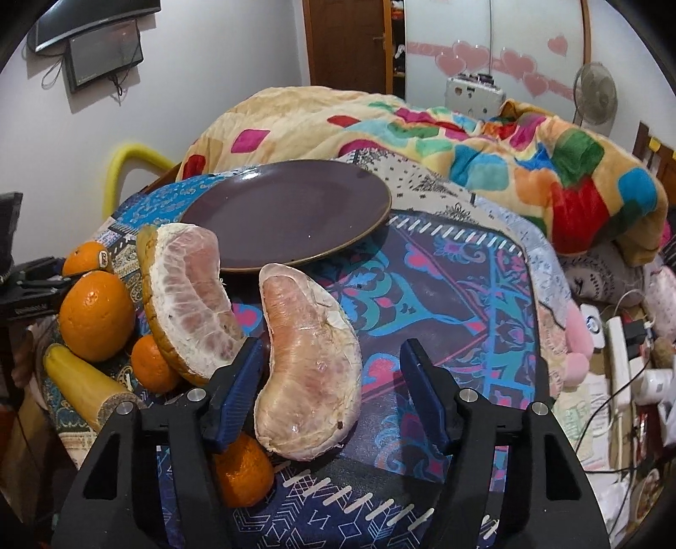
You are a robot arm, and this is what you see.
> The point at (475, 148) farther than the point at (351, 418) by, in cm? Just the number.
33.1
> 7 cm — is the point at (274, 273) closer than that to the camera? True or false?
False
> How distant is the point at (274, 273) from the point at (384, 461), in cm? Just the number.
11.1
